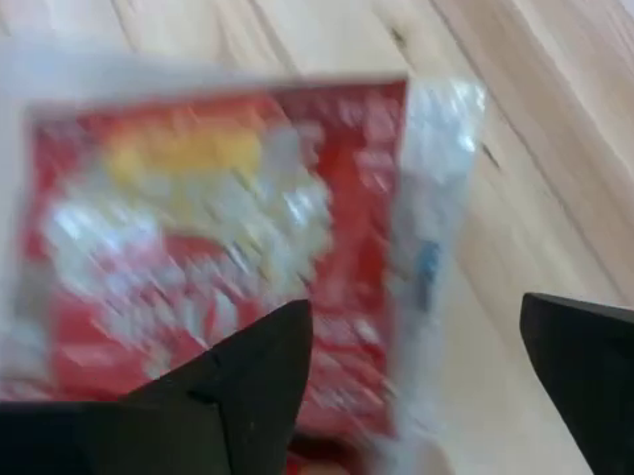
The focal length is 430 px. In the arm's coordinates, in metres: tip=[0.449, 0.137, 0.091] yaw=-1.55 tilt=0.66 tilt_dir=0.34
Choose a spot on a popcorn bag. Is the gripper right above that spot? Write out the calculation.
Popcorn bag: at (214, 164)
Going straight down, the gripper lands at: (445, 336)
Offset right in the picture ≈ -0.074 m
Offset up in the picture ≈ 0.059 m
Picture right, in the arm's axes = (cos(yaw), sin(yaw)) = (cos(-1.55), sin(-1.55)) = (0.021, -1.000)
Picture up, in the arm's axes = (-sin(yaw), cos(yaw)) = (1.000, 0.021)
Move = offset right × picture right + offset up × picture up = -0.074 × (0.021, -1.000) + 0.059 × (1.000, 0.021) = (0.057, 0.075) m
Target = tip + move = (0.449, 0.137) + (0.057, 0.075) = (0.506, 0.212) m
Distance to move = √(0.057² + 0.075²) = 0.094 m
Lined up (within 0.02 m)? 0.094 ≥ 0.02, so no
